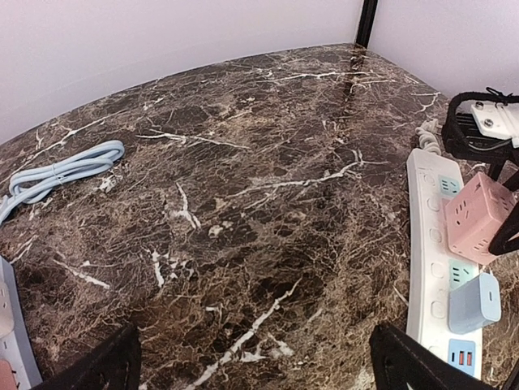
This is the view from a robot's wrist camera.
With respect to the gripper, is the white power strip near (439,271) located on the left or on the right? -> Right
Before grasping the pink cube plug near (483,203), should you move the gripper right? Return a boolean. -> True
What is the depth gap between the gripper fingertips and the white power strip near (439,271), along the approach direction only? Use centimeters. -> 11 centimeters
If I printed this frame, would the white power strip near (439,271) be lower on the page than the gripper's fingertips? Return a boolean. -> False
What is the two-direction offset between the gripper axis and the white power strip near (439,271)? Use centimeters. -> 18 centimeters right, then 7 centimeters down
